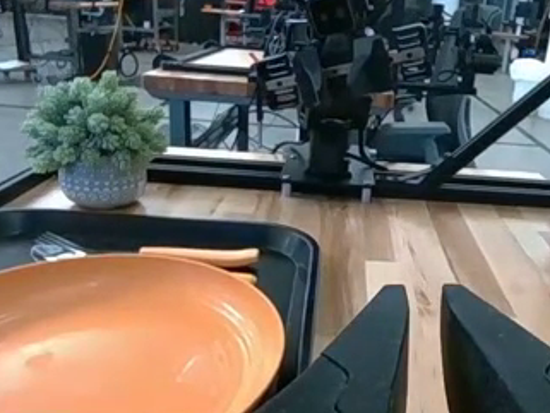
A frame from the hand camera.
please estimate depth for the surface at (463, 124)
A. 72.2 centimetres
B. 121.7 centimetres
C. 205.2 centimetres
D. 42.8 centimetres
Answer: C
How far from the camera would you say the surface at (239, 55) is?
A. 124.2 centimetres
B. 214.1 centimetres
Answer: B
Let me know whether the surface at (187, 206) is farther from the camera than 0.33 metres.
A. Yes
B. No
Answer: A
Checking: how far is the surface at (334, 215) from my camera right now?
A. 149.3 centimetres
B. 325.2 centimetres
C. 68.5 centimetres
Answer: C
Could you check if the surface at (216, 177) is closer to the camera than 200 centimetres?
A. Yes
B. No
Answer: A
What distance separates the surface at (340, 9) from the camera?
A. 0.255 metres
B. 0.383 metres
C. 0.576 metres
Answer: C
